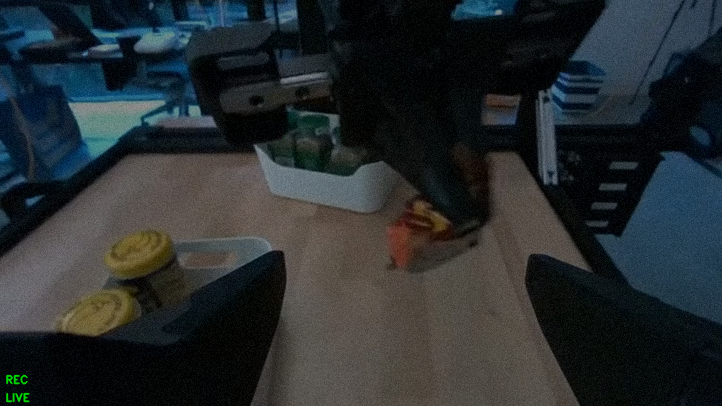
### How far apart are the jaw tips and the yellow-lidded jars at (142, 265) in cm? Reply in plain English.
My estimate: 24.7 centimeters.

